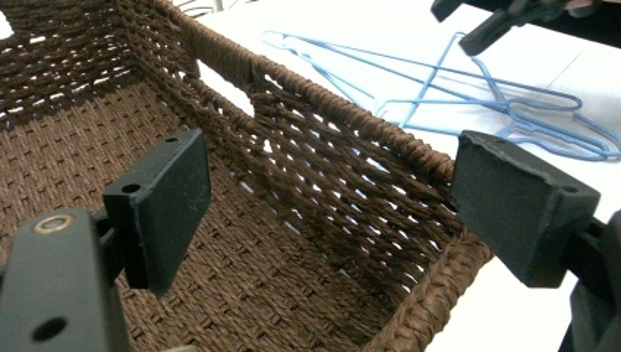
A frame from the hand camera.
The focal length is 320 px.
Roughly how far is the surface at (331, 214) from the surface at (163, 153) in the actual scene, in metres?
The distance is about 0.122 m.
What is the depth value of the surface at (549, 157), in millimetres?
Roughly 302 mm from the viewpoint.
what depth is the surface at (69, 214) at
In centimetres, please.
Maybe 6.7 cm.
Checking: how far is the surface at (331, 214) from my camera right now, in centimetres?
The depth is 19.1 cm.
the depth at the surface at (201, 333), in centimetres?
I'd say 18.2 cm.
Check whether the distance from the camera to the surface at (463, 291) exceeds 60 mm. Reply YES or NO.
YES
